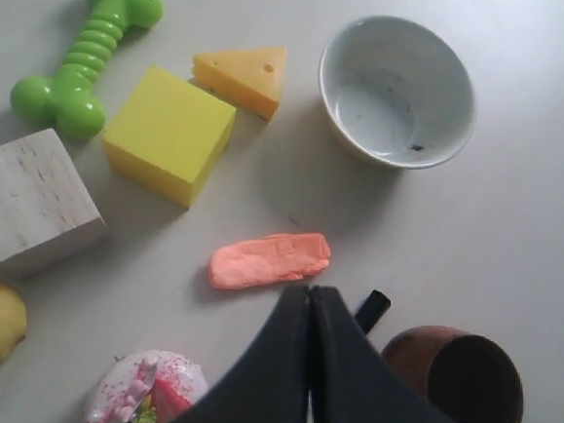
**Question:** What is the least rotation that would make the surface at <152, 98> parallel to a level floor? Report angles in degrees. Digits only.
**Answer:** 1

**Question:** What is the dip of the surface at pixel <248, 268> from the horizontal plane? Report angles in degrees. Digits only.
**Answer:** 8

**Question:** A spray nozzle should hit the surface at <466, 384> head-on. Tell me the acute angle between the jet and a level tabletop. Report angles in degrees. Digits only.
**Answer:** 25

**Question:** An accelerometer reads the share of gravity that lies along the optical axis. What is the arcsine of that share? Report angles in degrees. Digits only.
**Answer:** 71

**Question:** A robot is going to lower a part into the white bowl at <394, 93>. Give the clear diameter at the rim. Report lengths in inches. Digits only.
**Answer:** 4.6

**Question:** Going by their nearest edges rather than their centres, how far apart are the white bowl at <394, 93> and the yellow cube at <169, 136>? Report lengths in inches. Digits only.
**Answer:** 2.6

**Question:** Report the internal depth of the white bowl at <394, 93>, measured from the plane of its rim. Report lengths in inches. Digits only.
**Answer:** 1.9

